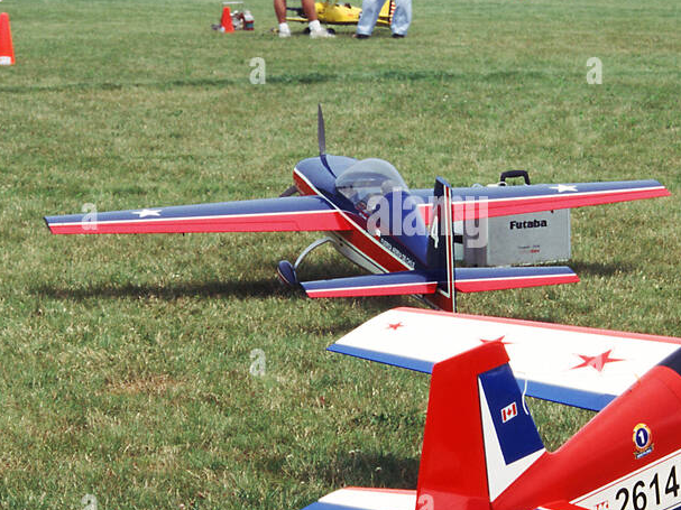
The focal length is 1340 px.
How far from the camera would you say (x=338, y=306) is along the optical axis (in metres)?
9.54

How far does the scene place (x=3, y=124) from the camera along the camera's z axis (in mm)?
15803

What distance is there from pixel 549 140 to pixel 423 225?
5917 mm

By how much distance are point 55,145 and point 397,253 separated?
21.9ft

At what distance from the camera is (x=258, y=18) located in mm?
26542

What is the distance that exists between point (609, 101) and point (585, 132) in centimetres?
181

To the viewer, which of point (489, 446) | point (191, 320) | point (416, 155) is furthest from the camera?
point (416, 155)

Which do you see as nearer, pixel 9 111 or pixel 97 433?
pixel 97 433

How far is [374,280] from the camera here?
866 cm

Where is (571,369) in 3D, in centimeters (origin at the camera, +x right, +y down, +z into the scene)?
(115, 57, 661)

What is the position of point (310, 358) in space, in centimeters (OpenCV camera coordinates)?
(-19, 64, 834)

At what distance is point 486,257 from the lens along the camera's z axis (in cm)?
977

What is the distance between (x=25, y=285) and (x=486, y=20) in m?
16.3

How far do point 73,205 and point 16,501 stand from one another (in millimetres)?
6215

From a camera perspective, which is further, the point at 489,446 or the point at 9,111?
the point at 9,111

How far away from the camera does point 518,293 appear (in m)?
9.69

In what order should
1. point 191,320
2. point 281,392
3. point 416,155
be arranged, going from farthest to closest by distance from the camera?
point 416,155 → point 191,320 → point 281,392

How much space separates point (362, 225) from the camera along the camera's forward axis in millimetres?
9505

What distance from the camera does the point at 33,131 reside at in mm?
15462

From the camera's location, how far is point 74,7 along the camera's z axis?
28528 millimetres

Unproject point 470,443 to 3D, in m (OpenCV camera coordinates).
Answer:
(0.47, 0.68, 4.79)

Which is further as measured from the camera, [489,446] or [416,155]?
[416,155]

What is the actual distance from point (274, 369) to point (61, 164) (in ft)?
21.0
